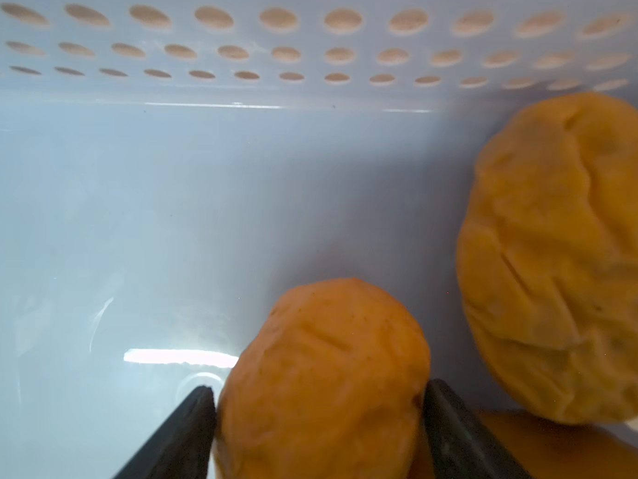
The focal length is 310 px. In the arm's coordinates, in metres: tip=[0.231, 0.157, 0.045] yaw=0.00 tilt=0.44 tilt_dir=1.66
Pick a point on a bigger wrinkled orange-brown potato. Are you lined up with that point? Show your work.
Bigger wrinkled orange-brown potato: at (573, 255)
Spot straight below the gripper: (321, 402)
Offset right in the picture ≈ 0.063 m
Offset up in the picture ≈ 0.045 m
Picture right, in the arm's axes = (cos(yaw), sin(yaw)) = (cos(0.00), sin(0.00)) = (1.000, 0.000)
Picture up, in the arm's axes = (-sin(yaw), cos(yaw)) = (0.000, 1.000)
Move = offset right × picture right + offset up × picture up = 0.063 × (1.000, 0.000) + 0.045 × (0.000, 1.000) = (0.063, 0.045) m
New position = tip + move = (0.231, 0.157) + (0.063, 0.045) = (0.294, 0.202) m
Distance to move = √(0.063² + 0.045²) = 0.077 m
Lined up (within 0.02 m)? 0.077 ≥ 0.02, so no
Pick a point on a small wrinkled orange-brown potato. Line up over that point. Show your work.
Small wrinkled orange-brown potato: at (319, 390)
Spot straight below the gripper: (321, 402)
Offset right in the picture ≈ 0.000 m
Offset up in the picture ≈ 0.014 m
Picture right, in the arm's axes = (cos(yaw), sin(yaw)) = (cos(0.00), sin(0.00)) = (1.000, 0.000)
Picture up, in the arm's axes = (-sin(yaw), cos(yaw)) = (0.000, 1.000)
Move = offset right × picture right + offset up × picture up = 0.000 × (1.000, 0.000) + 0.014 × (0.000, 1.000) = (0.000, 0.014) m
New position = tip + move = (0.231, 0.157) + (0.000, 0.014) = (0.231, 0.171) m
Distance to move = √(0.000² + 0.014²) = 0.014 m
Already lined up (within 0.02 m)? 0.014 < 0.02, so yes
